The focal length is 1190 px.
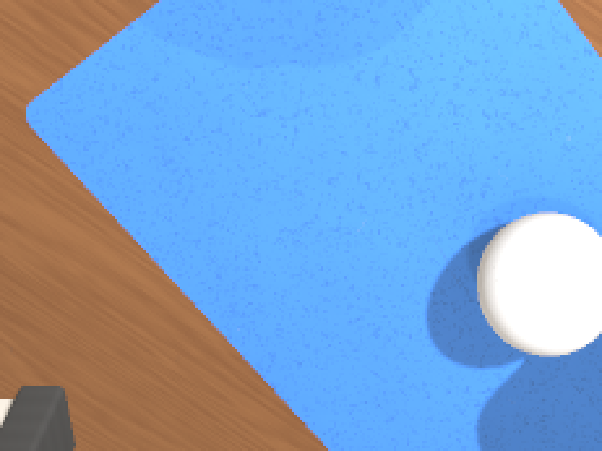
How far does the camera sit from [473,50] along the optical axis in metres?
0.456

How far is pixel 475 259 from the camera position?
0.507 metres

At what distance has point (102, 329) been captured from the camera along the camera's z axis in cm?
59.1

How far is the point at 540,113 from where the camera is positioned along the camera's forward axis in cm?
46.2

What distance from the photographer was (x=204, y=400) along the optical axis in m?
0.597
